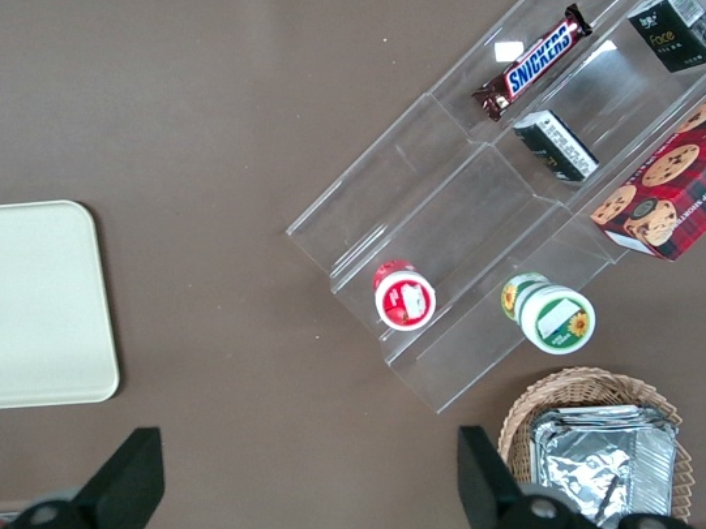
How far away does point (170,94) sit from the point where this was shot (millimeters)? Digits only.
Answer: 587
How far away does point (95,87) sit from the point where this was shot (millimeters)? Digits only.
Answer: 586
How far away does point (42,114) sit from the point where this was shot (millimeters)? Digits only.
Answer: 593
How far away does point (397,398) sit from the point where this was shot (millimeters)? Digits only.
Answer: 657
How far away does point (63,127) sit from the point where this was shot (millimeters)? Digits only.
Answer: 596
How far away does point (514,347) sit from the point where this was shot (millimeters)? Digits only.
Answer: 565
